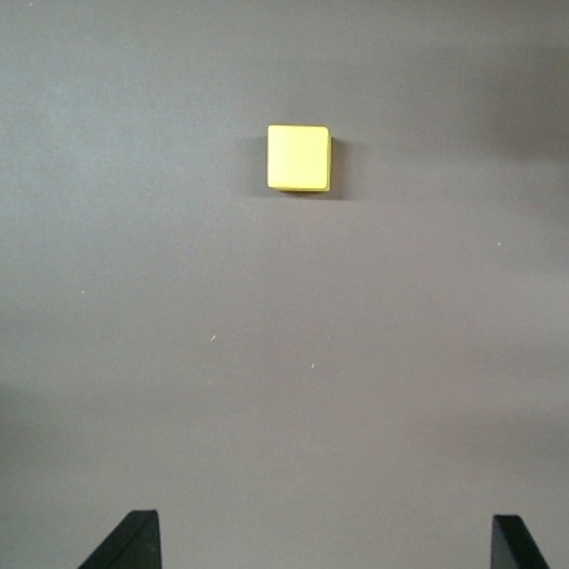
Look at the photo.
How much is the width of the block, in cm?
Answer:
roughly 5.1 centimetres
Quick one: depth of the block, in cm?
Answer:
roughly 46.2 centimetres
